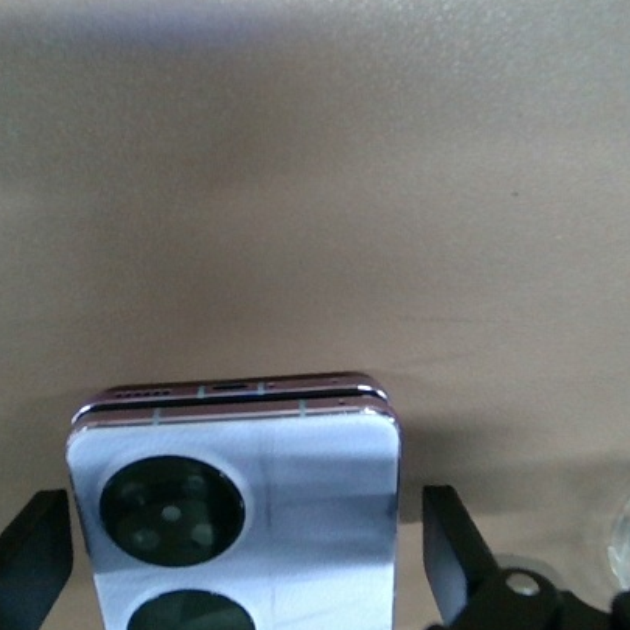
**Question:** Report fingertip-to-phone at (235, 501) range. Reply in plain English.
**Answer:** From the end effector fingertips to the phone at (235, 501) it is 2.4 cm.

